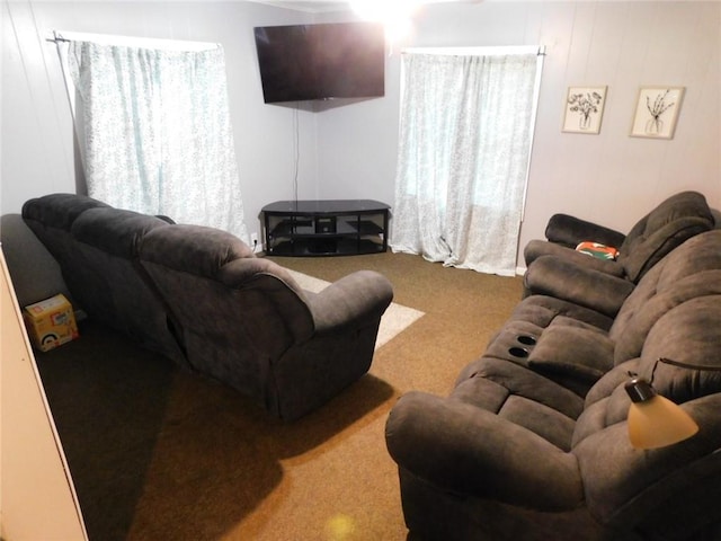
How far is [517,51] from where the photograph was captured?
11.7 ft

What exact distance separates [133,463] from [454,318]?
7.31 ft

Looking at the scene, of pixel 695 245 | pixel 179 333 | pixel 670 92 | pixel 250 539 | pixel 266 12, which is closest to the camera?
pixel 250 539

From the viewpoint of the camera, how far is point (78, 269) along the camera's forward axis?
2.73 m

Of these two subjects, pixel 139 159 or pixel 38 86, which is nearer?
pixel 38 86

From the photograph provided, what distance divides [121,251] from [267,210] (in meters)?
2.43

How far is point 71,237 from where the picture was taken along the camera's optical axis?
2.42 metres

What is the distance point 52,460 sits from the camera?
1.05 m

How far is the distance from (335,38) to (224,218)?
1.92 metres

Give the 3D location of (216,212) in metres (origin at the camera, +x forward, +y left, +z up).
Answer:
(4.01, 1.28, 0.52)

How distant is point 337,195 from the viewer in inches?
200

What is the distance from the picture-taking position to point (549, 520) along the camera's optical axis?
123 centimetres

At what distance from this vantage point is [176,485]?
1.88m

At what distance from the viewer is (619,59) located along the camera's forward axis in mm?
3213

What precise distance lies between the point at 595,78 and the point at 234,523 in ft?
12.0

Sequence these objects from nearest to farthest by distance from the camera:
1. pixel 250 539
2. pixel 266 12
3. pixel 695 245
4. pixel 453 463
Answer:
1. pixel 453 463
2. pixel 250 539
3. pixel 695 245
4. pixel 266 12

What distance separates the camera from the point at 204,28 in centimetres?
364

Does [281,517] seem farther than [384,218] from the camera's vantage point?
No

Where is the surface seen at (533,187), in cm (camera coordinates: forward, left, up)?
(386, -149, 71)

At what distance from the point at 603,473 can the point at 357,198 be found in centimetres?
409

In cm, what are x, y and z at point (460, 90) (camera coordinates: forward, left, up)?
(387, -86, 155)

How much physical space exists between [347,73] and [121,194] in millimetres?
2292

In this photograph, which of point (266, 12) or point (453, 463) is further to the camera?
point (266, 12)
